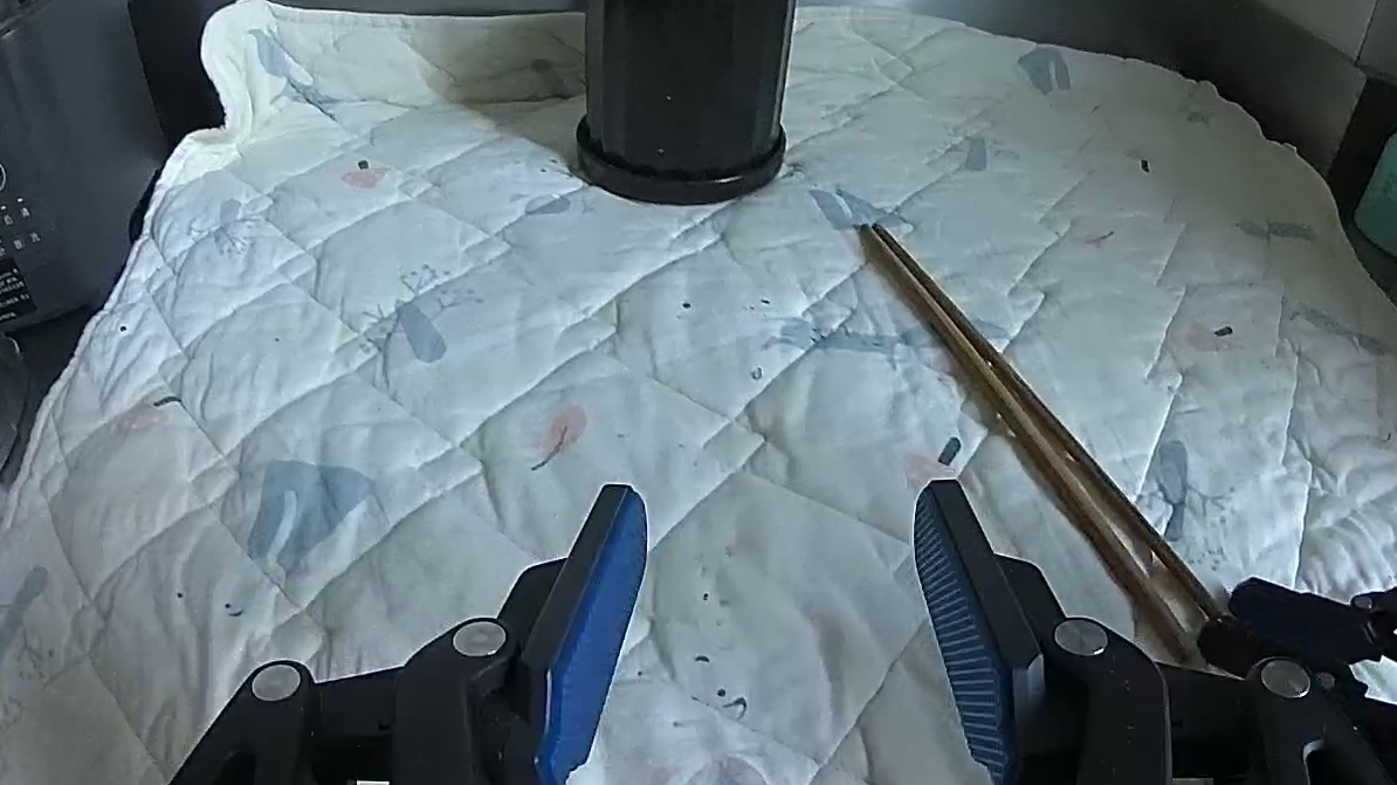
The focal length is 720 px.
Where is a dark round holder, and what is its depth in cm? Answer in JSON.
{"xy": [683, 70], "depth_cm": 31.4}
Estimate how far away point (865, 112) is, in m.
0.45
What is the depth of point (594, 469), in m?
0.22
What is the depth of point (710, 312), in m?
0.29
